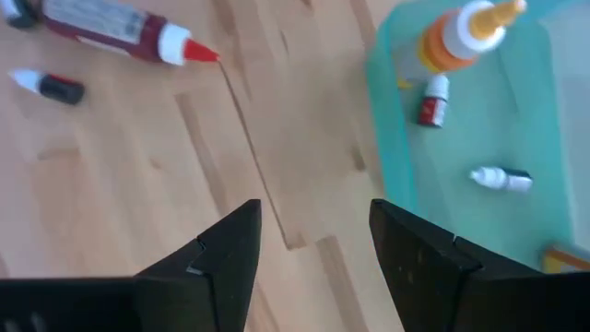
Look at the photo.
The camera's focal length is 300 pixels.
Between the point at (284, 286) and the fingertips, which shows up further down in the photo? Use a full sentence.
The point at (284, 286) is further down in the photo.
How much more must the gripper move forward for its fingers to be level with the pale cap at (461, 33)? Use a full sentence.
Counting only the direction the gripper points, the pale cap at (461, 33) is ahead of the jaw tips by 7.9cm.
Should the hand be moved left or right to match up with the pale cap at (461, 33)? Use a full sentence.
Horizontally, the pale cap at (461, 33) is offset from the gripper to the right.
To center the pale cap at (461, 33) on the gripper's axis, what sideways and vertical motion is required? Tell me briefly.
Go 7.9cm right and 6.6cm up.
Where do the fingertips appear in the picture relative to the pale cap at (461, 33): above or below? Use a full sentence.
The fingertips appear below the pale cap at (461, 33) in the picture.
